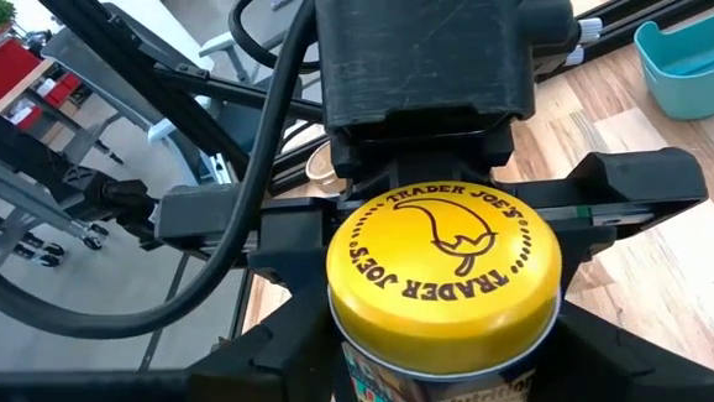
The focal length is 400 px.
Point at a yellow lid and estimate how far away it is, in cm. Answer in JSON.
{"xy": [445, 257], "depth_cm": 7.6}
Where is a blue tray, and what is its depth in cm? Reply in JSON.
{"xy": [692, 63], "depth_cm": 40.4}
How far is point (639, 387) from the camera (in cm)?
5.5
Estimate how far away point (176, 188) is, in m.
0.134
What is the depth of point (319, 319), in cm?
7.8
